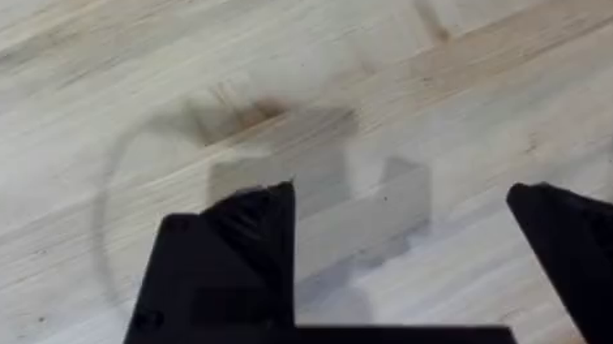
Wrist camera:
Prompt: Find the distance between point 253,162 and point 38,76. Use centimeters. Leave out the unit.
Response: 18.9

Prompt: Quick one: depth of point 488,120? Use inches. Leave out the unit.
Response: 17.1

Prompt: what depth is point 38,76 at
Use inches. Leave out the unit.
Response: 15.0

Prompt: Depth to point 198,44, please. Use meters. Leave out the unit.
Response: 0.398

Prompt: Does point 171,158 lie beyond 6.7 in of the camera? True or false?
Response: True

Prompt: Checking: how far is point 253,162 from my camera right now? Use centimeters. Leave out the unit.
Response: 40.7

